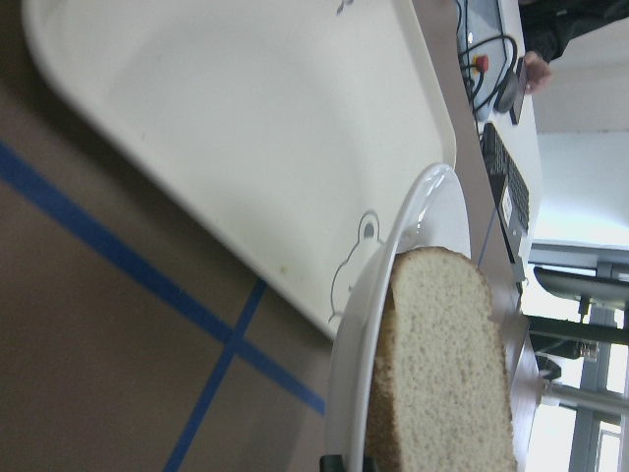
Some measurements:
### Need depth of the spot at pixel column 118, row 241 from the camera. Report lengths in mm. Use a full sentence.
The estimated depth of the spot at pixel column 118, row 241 from the camera is 197 millimeters.

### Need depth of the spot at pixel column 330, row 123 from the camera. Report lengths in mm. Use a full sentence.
The estimated depth of the spot at pixel column 330, row 123 from the camera is 317 millimeters.

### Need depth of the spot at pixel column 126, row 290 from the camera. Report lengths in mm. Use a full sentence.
The estimated depth of the spot at pixel column 126, row 290 from the camera is 202 millimeters.

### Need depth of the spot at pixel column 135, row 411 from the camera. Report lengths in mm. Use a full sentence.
The estimated depth of the spot at pixel column 135, row 411 from the camera is 212 millimeters.

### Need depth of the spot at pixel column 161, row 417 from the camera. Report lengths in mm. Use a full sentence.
The estimated depth of the spot at pixel column 161, row 417 from the camera is 224 millimeters.

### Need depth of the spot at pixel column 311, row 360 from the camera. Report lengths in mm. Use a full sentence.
The estimated depth of the spot at pixel column 311, row 360 from the camera is 319 millimeters.

